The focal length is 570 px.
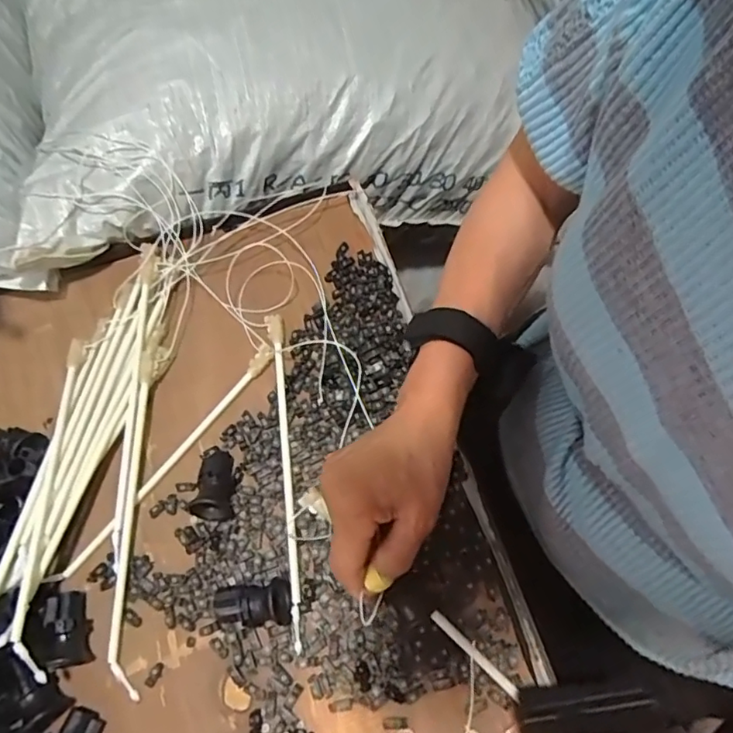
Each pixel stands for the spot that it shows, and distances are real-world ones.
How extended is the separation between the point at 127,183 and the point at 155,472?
237 millimetres

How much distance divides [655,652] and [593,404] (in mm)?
198

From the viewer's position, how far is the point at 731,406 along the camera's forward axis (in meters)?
0.220

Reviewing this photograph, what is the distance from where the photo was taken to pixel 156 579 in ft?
1.327

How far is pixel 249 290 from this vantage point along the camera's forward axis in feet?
1.619

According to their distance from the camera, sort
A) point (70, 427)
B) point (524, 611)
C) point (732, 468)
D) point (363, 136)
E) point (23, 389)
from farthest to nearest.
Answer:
point (363, 136)
point (23, 389)
point (70, 427)
point (524, 611)
point (732, 468)

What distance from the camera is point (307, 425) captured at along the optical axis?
0.440 m

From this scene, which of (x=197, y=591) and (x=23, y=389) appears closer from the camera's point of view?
(x=197, y=591)

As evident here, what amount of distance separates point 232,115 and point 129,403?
10.26 inches

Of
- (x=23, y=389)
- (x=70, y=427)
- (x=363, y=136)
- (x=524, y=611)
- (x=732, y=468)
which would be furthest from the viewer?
(x=363, y=136)

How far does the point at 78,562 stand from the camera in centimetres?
41.0

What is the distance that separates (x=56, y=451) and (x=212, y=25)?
38.5cm

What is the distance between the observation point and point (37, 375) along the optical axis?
474 mm

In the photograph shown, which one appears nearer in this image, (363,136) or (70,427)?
(70,427)

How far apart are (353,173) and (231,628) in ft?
1.377

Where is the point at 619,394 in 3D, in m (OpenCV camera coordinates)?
(0.122, 0.014, 0.275)

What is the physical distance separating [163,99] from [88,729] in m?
0.469

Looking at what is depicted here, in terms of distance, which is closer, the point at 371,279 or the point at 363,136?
the point at 371,279

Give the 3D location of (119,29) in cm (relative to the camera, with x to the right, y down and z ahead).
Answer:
(-21.6, -29.5, 49.8)

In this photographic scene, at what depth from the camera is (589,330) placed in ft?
0.913

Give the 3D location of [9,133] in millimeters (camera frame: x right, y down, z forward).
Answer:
(-368, -240, 587)

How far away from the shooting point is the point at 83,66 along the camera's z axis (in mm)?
516

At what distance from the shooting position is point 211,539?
0.412m
